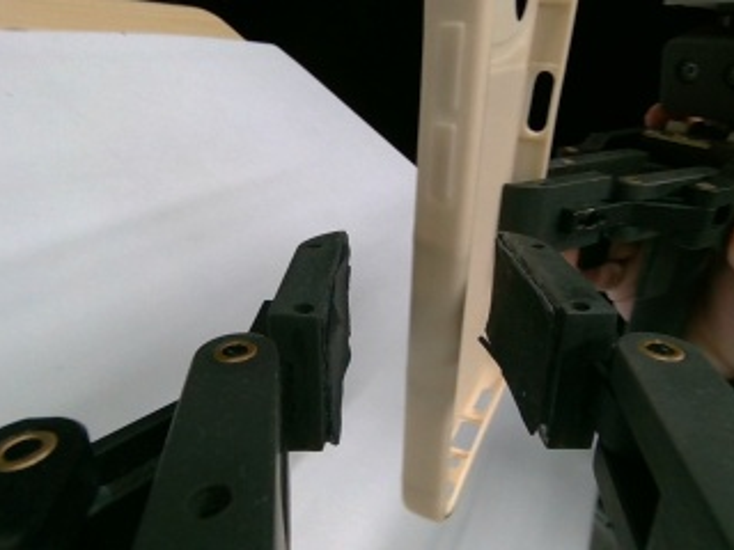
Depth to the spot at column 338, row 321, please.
89mm

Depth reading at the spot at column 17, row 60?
329mm

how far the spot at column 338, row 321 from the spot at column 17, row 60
356mm

